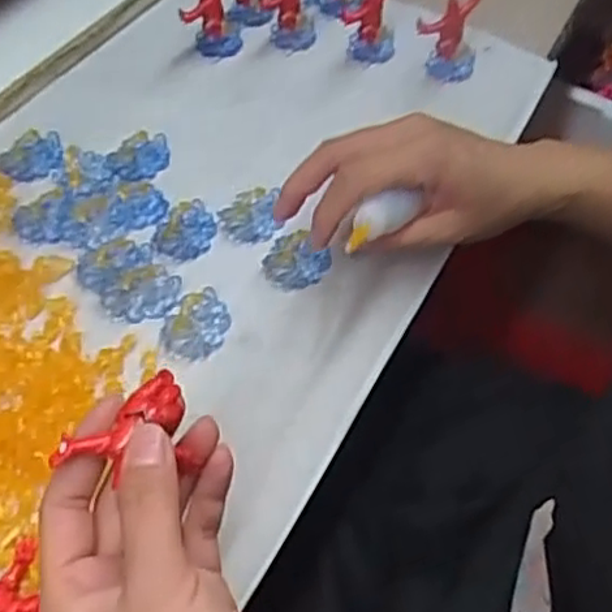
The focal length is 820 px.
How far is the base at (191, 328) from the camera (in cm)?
38.9
